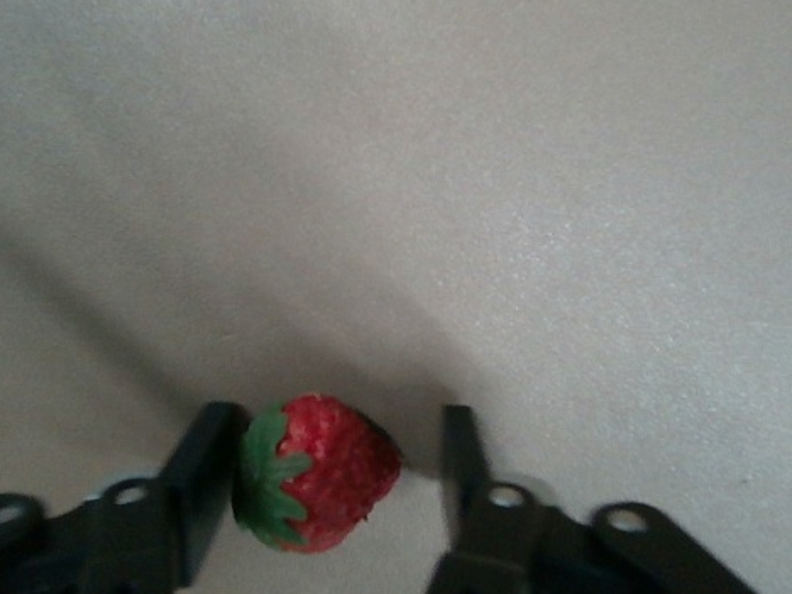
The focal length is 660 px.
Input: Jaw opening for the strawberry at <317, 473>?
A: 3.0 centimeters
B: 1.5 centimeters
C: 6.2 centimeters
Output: A
